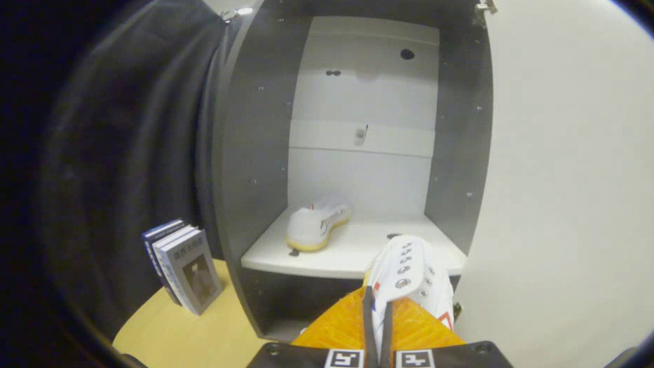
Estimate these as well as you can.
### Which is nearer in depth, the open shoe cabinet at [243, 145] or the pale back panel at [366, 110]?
The open shoe cabinet

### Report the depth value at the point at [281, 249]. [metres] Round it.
0.33 m

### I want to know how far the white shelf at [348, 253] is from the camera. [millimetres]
332 mm

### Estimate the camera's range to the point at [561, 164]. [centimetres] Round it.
13 cm

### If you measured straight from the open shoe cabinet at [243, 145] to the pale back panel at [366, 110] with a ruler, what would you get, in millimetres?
325 mm

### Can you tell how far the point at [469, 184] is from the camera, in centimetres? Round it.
32 cm

